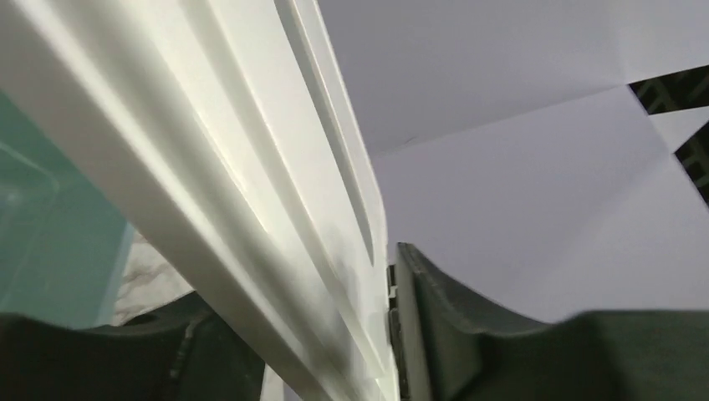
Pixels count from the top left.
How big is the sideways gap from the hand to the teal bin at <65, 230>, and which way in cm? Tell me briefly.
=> Close to 27.2cm left.
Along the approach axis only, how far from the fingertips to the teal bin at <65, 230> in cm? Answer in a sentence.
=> It's 12.3cm.
